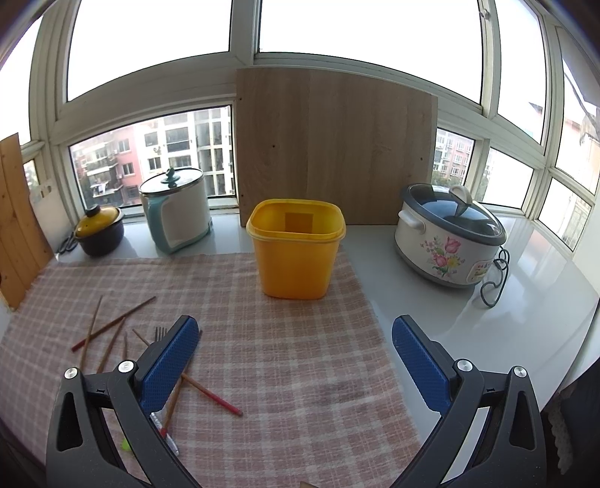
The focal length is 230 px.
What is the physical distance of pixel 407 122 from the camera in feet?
1.655

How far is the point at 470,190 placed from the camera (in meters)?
0.745

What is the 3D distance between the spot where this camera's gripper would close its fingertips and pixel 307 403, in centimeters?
20.3

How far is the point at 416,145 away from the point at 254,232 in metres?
0.527

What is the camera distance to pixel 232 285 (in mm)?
424

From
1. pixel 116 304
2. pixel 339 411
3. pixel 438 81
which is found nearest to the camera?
pixel 339 411

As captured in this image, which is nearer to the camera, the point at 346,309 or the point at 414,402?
the point at 414,402

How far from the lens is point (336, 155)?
0.536 m

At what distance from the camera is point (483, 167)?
67.0cm

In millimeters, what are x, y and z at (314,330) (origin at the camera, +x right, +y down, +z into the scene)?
(30, 128, 350)

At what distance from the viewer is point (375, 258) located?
1.683 feet

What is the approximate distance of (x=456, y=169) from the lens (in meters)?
0.732

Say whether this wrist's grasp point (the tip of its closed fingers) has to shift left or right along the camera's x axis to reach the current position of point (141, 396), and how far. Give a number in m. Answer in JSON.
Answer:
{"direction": "left", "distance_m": 0.057}

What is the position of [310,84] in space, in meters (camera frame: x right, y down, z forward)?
(0.036, -0.393, 0.446)

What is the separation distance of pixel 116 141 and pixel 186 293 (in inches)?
22.93

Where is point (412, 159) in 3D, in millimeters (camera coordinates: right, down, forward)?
(330, -255, 555)

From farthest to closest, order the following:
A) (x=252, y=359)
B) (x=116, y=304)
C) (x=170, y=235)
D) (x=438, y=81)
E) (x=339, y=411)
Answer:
(x=438, y=81) > (x=170, y=235) > (x=116, y=304) > (x=252, y=359) > (x=339, y=411)

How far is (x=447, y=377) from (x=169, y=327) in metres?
0.390

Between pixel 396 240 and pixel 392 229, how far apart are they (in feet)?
0.401

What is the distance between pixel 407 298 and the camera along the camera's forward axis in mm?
409

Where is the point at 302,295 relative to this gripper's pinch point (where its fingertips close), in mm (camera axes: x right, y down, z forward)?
(10, 42, 262)

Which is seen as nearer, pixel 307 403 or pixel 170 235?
pixel 307 403

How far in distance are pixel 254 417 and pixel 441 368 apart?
0.258 metres

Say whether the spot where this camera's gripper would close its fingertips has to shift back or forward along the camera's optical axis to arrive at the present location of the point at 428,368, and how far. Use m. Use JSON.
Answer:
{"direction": "back", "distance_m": 0.058}

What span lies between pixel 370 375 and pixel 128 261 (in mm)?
565

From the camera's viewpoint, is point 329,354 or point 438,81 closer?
point 329,354

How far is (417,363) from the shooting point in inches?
3.22
